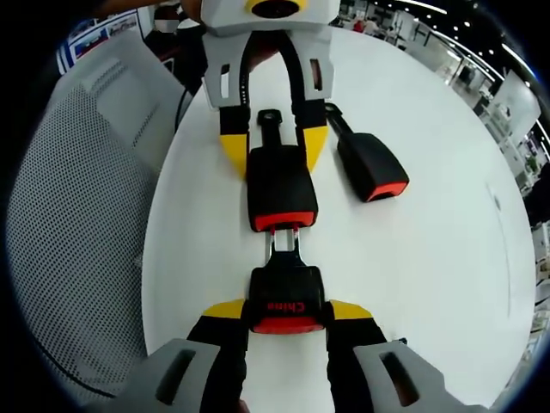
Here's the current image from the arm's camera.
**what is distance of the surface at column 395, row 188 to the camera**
~15.0 centimeters.

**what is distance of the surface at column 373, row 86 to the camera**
~28.2 centimeters.

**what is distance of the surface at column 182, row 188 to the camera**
~17.0 centimeters.

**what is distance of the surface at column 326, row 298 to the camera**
~13.4 centimeters.

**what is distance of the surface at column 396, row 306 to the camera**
~12.9 centimeters.

